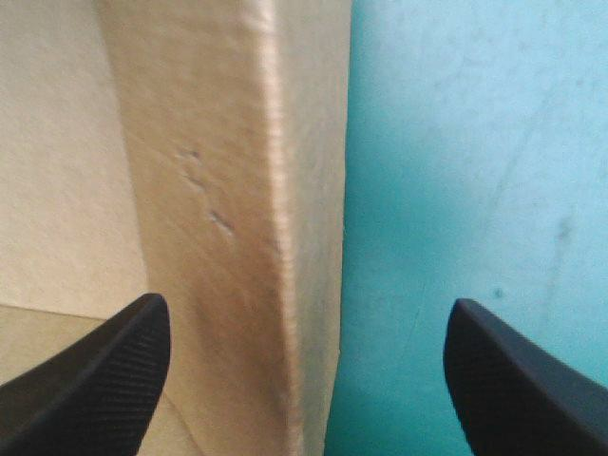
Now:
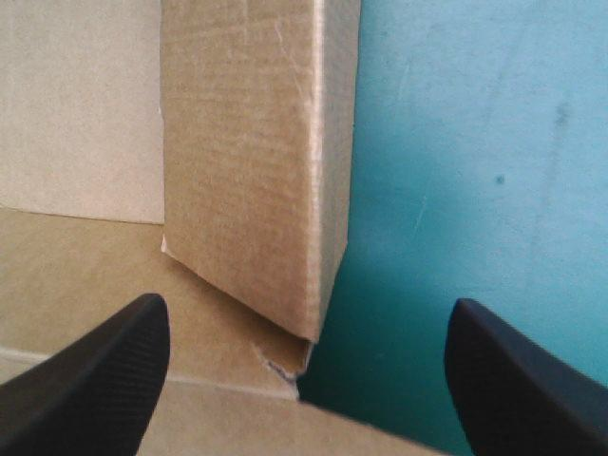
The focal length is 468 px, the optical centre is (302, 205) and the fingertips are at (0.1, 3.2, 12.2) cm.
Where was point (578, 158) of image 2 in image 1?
[579, 275]
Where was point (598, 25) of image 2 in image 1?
[606, 136]
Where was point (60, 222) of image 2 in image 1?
[39, 316]
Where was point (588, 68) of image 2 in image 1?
[593, 183]
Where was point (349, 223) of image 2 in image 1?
[341, 331]
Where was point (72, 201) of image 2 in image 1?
[50, 298]
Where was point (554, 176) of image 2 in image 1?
[554, 292]
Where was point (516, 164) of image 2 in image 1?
[515, 278]
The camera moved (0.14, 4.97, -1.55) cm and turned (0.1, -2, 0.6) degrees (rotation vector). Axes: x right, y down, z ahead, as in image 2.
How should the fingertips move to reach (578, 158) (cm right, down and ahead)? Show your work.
Match in image 1: (579, 275)
Lens distortion: small
With the camera's turn undone = (579, 275) rotated by (-0.1, 2, -0.6) degrees = (602, 274)
Disparity in y = 274 - 158 = 116 px
Pixels from centre = 274 - 205 = 69 px
Depth = (focal length * move down - pixels from centre * move ahead) / disparity = (468 * 4.97 - 69 * (-1.55)) / 116 = (2325.96 - (-106.95)) / 116 = 2432.91 / 116 = 21.0 cm
Right of the camera ≈ 12.2 cm
Down from the camera ≈ -2.1 cm
From the fingertips = (right, down, depth) - fingertips = (12.2, -2.1, 21.0) - (0.1, 3.2, 12.2) = (12.1, -5.3, 8.8) cm
Between the fingers? no
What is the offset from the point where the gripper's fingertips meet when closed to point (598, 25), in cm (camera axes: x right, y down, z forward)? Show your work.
Match in image 1: (606, 136)
Lens distortion: small
With the camera's turn undone = (606, 136) rotated by (-0.1, 2, -0.6) degrees = (629, 132)
Disparity in y = 132 - 25 = 107 px
Pixels from centre = 132 - 205 = -73 px
Depth = (focal length * move down - pixels from centre * move ahead) / disparity = (468 * 4.97 - (-73) * (-1.55)) / 107 = (2325.96 - 113.15) / 107 = 2212.81 / 107 = 20.7 cm
Right of the camera ≈ 12.9 cm
Down from the camera ≈ -7.9 cm
From the fingertips = (right, down, depth) - fingertips = (12.9, -7.9, 20.7) - (0.1, 3.2, 12.2) = (12.8, -11.1, 8.5) cm
Between the fingers? no
